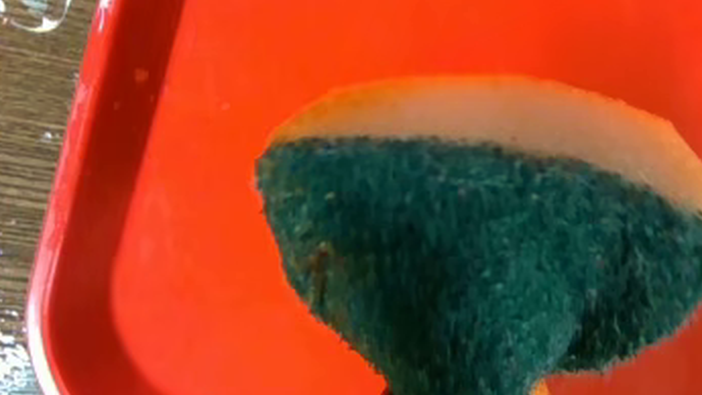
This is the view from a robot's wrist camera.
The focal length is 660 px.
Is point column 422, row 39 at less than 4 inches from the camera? No.
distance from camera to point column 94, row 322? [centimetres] 16 centimetres.
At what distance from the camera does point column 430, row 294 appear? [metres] Roughly 0.07 metres from the viewpoint.
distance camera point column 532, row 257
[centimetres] About 7 centimetres.
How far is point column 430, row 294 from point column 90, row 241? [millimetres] Somewhere around 104 millimetres.
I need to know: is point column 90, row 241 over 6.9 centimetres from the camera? Yes.
